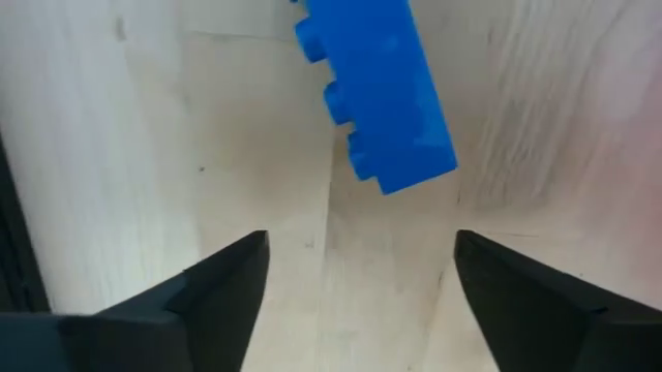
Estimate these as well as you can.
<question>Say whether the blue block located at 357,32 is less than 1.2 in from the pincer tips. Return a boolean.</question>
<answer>False</answer>
